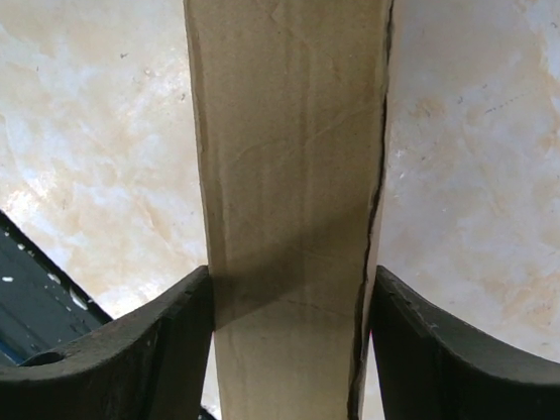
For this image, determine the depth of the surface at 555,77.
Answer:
18.6 centimeters
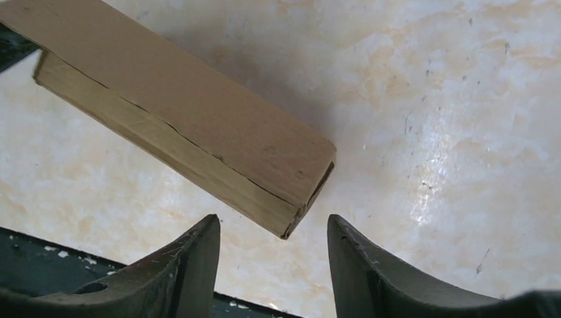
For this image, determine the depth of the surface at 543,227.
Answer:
24.6 centimeters
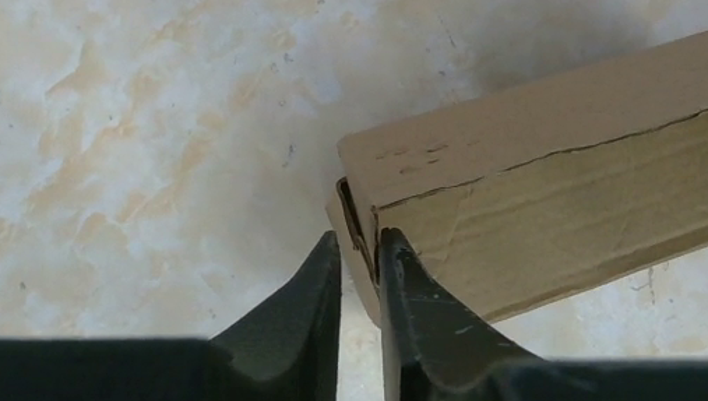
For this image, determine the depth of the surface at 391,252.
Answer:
12.8 centimeters
